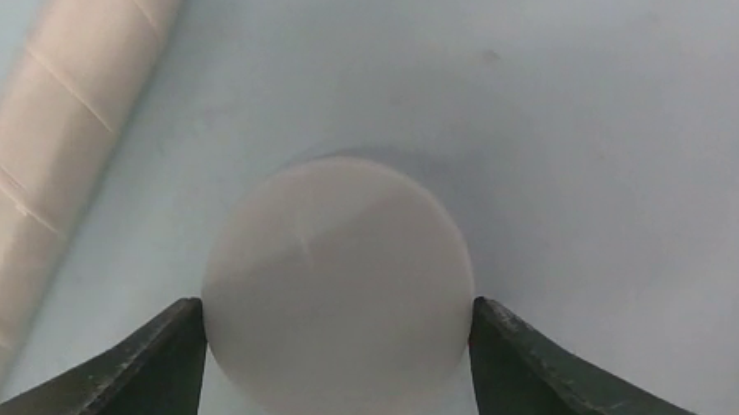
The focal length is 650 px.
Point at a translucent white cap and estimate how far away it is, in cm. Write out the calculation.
Position in the image: (341, 285)
Opposite edges: (219, 236), (460, 357)
Size in the image = sqrt((460 - 219)^2 + (357 - 236)^2) = 270 px
Physical size ≈ 5.9 cm
Depth = focal length * physical size / size in the image = 650 * 5.9 / 270 = 14.2 cm
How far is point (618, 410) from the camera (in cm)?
8.4
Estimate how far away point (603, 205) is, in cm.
15.4
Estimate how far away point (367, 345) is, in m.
0.141
